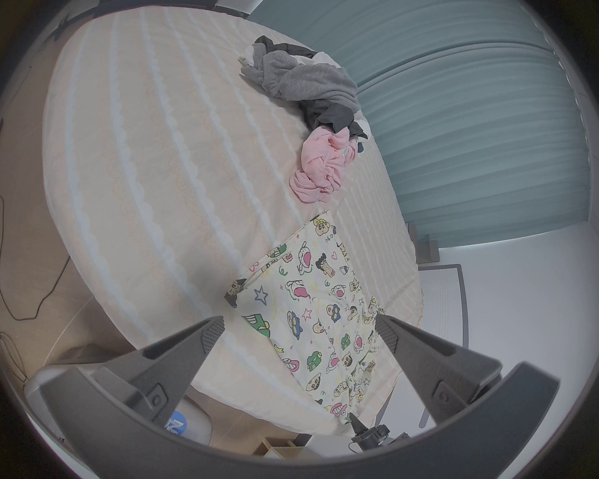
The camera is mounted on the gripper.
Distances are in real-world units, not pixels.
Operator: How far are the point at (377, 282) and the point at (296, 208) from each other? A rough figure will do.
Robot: I'd say 47 cm.
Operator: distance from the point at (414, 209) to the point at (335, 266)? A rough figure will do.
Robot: Estimated: 150 cm.
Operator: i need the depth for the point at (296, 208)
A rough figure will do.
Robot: Roughly 33 cm from the viewpoint.
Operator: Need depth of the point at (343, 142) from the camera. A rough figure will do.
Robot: 37 cm or so.
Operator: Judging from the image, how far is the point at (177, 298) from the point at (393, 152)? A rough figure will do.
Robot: Somewhere around 163 cm.
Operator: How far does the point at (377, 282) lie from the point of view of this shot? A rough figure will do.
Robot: Looks like 59 cm.
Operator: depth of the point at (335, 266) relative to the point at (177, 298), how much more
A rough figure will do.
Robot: Around 23 cm deeper.
